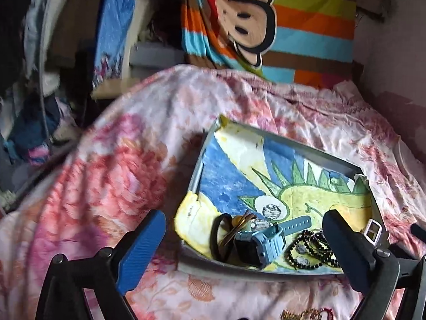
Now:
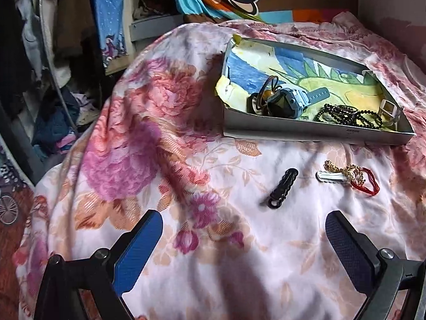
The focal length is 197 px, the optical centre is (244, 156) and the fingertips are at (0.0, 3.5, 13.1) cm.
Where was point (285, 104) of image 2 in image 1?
[254, 251]
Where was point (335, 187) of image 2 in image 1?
out of view
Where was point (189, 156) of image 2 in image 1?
[137, 292]
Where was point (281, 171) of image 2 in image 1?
[232, 319]
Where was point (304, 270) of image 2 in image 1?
out of view
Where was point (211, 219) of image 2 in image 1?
out of view
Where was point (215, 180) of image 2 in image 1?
out of view
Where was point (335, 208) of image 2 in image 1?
out of view
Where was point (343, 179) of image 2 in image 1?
out of view
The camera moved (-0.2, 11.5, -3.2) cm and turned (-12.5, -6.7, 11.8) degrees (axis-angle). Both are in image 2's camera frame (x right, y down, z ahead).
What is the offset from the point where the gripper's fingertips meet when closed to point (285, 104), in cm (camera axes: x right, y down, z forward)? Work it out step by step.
In image 1: (254, 251)
Lens distortion: too large to triangulate
Depth by eye ≈ 23.1 cm
Right of the camera ≈ 5.1 cm
Down from the camera ≈ -6.4 cm
From the fingertips = (right, down, depth) − fingertips = (5.1, -6.4, 23.1) − (0.0, 3.5, 13.1) = (5.1, -9.9, 10.0) cm
Would closing now pinch that exact spot? no
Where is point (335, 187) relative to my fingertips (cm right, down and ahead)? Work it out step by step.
In image 1: out of view, so can't triangulate
Depth by eye ≈ 20.9 cm
Right of the camera ≈ 10.6 cm
Down from the camera ≈ 3.6 cm
From the fingertips = (right, down, depth) − fingertips = (10.6, 3.6, 20.9) − (0.0, 3.5, 13.1) = (10.6, 0.1, 7.8) cm
Would closing now pinch that exact spot? no
